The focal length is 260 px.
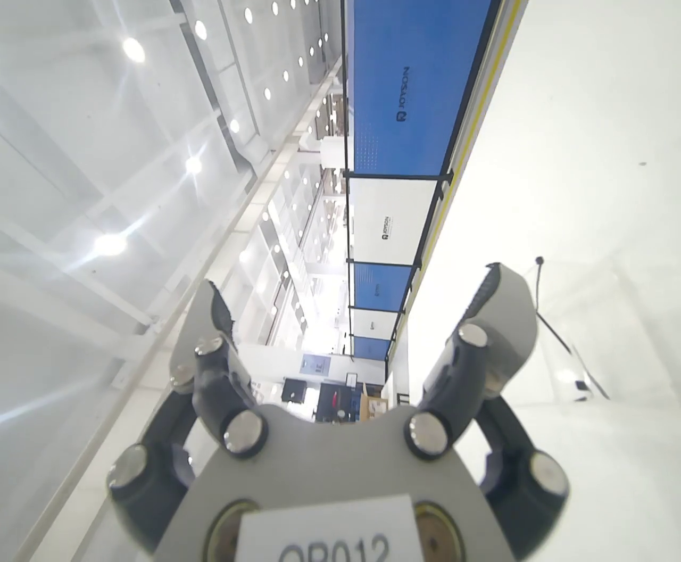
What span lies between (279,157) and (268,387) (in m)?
7.192

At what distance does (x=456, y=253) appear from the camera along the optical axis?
1.512ft

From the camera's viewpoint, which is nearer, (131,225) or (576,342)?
(576,342)

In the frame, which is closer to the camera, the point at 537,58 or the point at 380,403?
the point at 537,58

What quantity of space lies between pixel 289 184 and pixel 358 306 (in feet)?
17.397

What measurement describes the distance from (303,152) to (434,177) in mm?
7099

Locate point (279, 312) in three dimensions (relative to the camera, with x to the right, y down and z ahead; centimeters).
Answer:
(-210.4, 142.2, 780.7)

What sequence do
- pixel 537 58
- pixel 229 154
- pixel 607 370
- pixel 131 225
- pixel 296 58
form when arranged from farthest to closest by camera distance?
pixel 296 58, pixel 229 154, pixel 131 225, pixel 537 58, pixel 607 370

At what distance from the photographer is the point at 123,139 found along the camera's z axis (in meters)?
4.504

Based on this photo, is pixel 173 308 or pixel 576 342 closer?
pixel 576 342

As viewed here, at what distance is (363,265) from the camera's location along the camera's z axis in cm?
355.8

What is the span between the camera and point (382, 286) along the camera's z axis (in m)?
3.855

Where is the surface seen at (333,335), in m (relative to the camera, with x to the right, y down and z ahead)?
(-0.314, 2.054, 7.422)

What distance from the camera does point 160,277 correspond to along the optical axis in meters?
5.520

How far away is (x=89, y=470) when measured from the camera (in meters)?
3.998

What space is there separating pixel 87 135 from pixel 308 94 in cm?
725.7

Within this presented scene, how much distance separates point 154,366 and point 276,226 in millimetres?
4662

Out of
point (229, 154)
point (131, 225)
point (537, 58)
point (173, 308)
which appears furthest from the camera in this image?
point (229, 154)

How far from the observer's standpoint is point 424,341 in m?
0.643

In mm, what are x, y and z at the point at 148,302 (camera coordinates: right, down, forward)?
(-4472, 782, 5384)

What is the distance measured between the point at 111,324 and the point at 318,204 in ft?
19.665

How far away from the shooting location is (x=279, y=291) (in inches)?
313.36

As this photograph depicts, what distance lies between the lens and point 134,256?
4.979 metres
